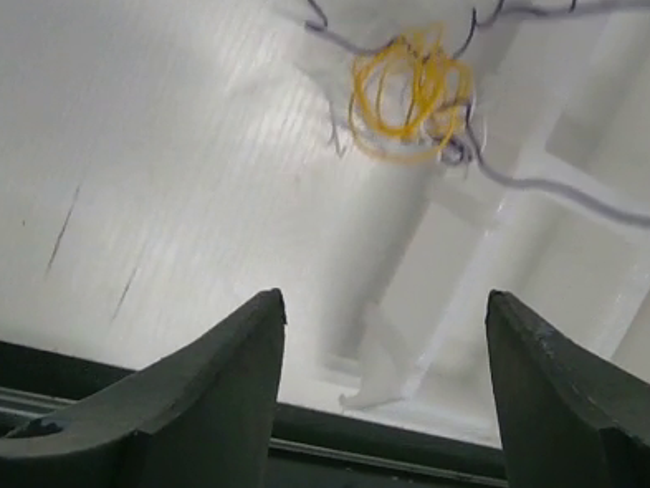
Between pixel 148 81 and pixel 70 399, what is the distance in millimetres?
186

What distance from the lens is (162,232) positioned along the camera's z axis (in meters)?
0.364

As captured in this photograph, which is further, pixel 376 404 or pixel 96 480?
pixel 376 404

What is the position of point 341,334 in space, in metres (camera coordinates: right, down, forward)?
(0.011, 0.058, 0.421)

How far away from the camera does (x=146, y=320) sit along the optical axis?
379 millimetres

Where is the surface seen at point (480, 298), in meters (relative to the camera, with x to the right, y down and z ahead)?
(0.107, 0.038, 0.441)

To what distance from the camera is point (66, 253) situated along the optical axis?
35.4 centimetres

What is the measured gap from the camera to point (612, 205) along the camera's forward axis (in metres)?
0.349

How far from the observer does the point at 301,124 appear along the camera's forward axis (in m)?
0.365

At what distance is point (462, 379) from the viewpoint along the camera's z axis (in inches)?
17.99

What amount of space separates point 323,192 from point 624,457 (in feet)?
1.068

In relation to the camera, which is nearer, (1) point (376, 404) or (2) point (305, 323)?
(1) point (376, 404)

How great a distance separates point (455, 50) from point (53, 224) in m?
0.240

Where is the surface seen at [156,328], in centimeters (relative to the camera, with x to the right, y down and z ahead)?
(-9.5, 4.8, 38.3)

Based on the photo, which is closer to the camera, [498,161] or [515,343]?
[515,343]

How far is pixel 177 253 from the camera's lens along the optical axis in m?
0.371

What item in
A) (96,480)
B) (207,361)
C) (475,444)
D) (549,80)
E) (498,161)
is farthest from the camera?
(475,444)

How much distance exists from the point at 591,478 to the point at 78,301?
1.097ft

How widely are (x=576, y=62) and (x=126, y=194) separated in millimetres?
242

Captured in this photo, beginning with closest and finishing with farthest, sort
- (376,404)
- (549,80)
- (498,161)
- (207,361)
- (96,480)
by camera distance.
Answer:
1. (96,480)
2. (207,361)
3. (549,80)
4. (498,161)
5. (376,404)

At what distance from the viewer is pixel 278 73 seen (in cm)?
35.1

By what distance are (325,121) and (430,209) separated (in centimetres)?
8.7

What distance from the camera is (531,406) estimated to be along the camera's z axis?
0.103m
